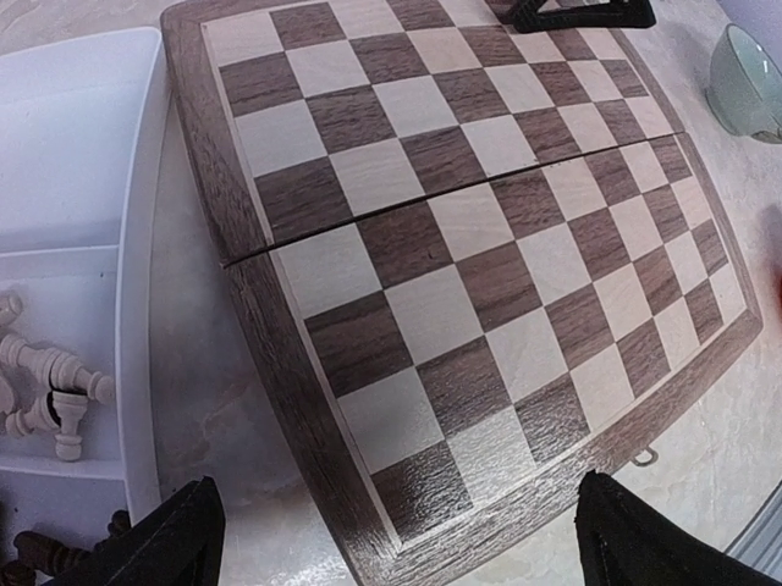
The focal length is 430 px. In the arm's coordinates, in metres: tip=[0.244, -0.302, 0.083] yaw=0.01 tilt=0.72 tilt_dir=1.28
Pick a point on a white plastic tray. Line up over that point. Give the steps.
White plastic tray: at (82, 100)
Spot straight below the gripper: (359, 471)
Offset right in the image ≈ -0.142 m
Offset up in the image ≈ 0.163 m
Image right, in the arm's axes = (cos(yaw), sin(yaw)) = (cos(0.01), sin(0.01)) = (1.000, 0.010)
Image up, in the arm's axes = (-sin(yaw), cos(yaw)) = (-0.010, 1.000)
Move = offset right * image right + offset up * image up = -0.142 * (1.000, 0.010) + 0.163 * (-0.010, 1.000) = (-0.144, 0.162) m
Target = tip + move = (0.244, -0.302) + (-0.144, 0.162) = (0.100, -0.140) m
Length of the move = sqrt((-0.144)^2 + 0.162^2) = 0.217 m
Lined up to begin with (within 0.02 m)? 0.217 >= 0.02, so no
